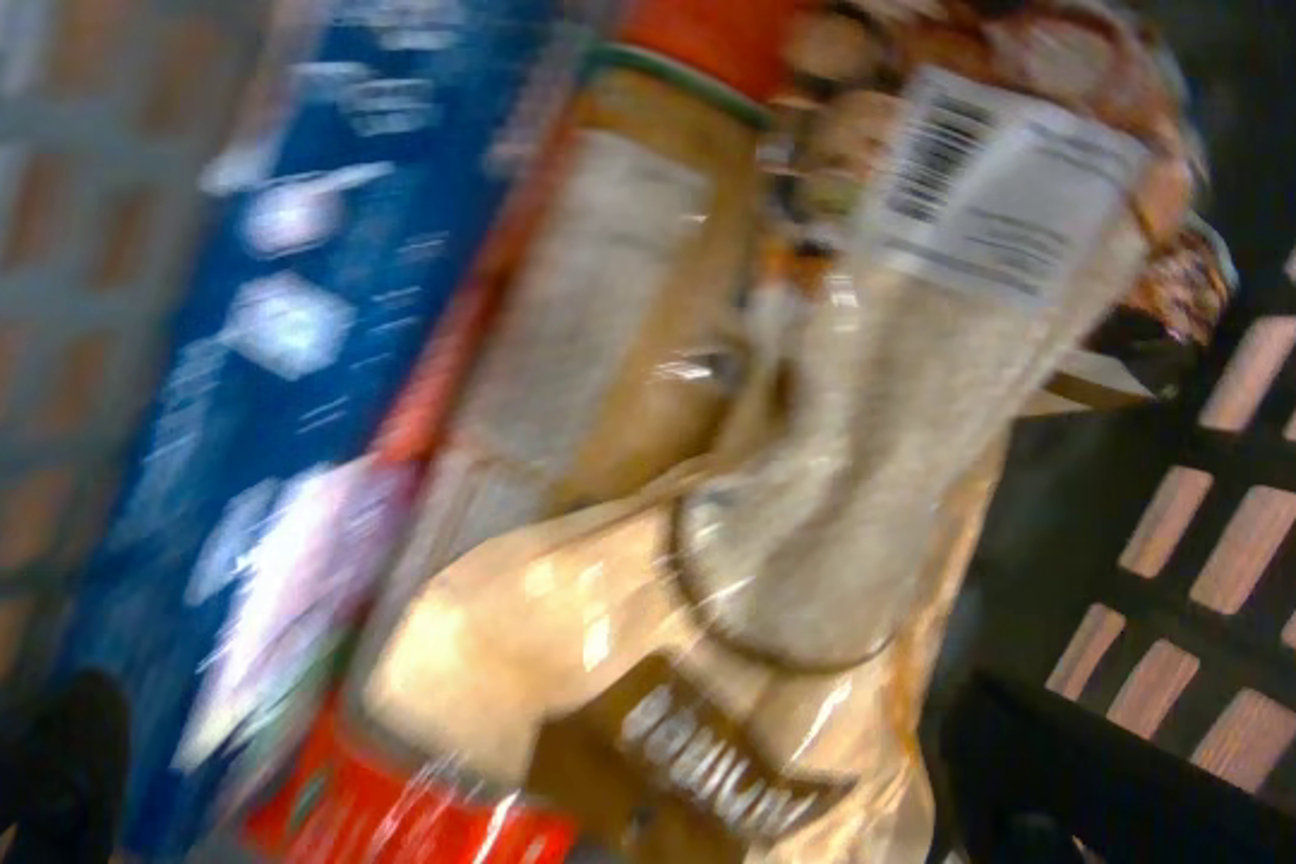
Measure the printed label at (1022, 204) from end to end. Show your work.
Physical size ≈ 4.6 cm
Edge pixels: (894, 155), (1098, 234)
Apparent size = sqrt((1098 - 894)^2 + (234 - 155)^2) = 219 px
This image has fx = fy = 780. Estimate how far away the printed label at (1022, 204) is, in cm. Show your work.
Depth = focal length * physical size / apparent size = 780 * 4.6 / 219 = 16.4 cm
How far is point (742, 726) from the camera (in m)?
0.177
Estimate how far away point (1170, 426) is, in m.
0.184
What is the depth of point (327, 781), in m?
0.213
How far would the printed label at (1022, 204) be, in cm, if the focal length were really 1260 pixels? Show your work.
Depth = focal length * physical size / apparent size = 1260 * 4.6 / 219 = 26.5 cm
